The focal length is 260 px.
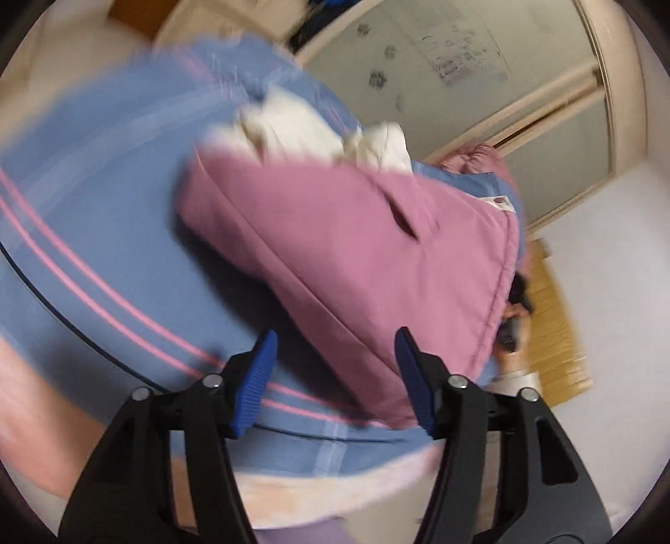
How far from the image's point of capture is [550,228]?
140.1 cm

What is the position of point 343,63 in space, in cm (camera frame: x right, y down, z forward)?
(3.4, -81.4, 79.6)

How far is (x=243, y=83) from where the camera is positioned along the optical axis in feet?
1.155

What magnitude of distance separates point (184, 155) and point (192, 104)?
0.112 metres

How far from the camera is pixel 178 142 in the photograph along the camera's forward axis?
8.23 inches

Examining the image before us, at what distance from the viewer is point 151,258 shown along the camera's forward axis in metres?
0.149

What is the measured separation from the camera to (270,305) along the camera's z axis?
0.208 metres

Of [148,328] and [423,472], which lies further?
[423,472]

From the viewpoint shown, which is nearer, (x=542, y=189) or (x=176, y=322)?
(x=176, y=322)

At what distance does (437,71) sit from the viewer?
0.796m

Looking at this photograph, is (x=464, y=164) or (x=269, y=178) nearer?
(x=269, y=178)

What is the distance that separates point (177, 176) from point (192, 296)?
11.5 cm

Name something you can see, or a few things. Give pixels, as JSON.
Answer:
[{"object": "blue striped bedsheet", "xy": [96, 218]}]

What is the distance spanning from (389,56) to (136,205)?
1074mm

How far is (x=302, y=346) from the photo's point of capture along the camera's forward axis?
0.213 meters

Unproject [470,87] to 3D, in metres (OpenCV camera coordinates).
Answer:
(0.610, -0.811, 0.831)

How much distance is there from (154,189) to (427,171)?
101.3 cm

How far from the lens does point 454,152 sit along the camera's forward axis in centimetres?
109.0
